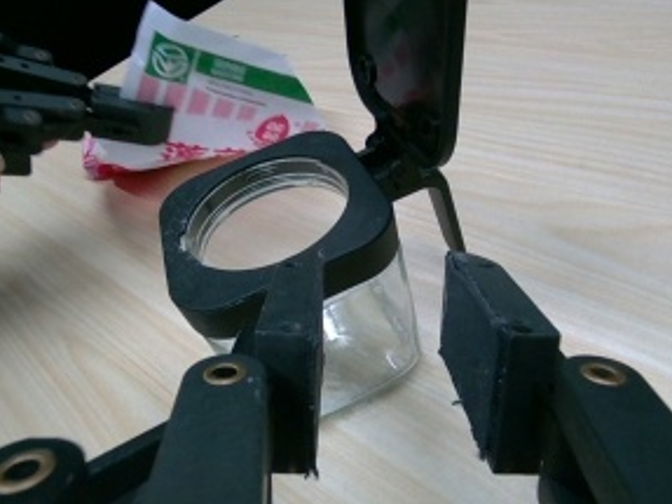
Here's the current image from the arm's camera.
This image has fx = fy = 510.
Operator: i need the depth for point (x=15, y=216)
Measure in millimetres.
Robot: ~377 mm
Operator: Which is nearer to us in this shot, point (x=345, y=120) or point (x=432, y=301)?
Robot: point (x=432, y=301)
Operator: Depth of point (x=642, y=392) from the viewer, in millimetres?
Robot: ~65 mm
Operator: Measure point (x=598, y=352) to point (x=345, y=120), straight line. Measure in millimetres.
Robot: ~230 mm
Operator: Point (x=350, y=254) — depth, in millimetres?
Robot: ~144 mm
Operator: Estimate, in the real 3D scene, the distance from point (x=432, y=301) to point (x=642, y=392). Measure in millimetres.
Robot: ~166 mm
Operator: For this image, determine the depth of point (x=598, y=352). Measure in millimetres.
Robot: ~194 mm
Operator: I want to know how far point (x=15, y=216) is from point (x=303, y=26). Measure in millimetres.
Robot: ~308 mm
